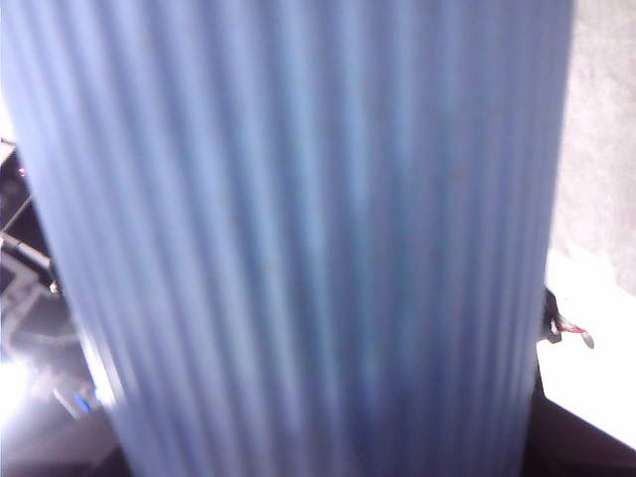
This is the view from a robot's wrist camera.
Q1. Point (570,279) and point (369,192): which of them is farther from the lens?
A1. point (570,279)

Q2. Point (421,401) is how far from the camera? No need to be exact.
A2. 6 cm

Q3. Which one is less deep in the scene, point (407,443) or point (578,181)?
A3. point (407,443)

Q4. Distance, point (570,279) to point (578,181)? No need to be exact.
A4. 10 cm

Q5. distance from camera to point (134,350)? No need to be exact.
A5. 6 cm

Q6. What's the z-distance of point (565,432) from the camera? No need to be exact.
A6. 7 cm

